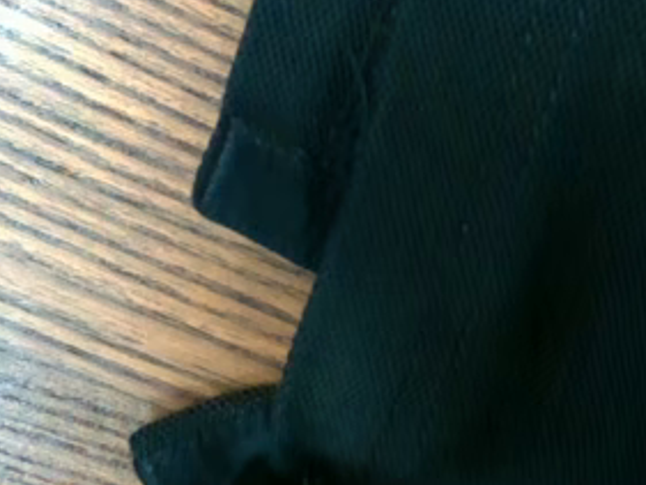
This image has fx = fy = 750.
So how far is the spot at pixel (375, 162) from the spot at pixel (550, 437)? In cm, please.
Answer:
~4.7 centimetres
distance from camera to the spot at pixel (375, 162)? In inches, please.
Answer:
Roughly 3.7 inches from the viewpoint.
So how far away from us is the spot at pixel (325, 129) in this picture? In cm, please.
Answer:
The camera is 9.1 centimetres from the spot at pixel (325, 129).
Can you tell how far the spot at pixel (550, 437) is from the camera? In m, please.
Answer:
Approximately 0.106 metres.
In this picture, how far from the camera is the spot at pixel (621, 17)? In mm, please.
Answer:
About 91 millimetres.
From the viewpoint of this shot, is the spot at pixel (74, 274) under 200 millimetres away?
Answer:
Yep
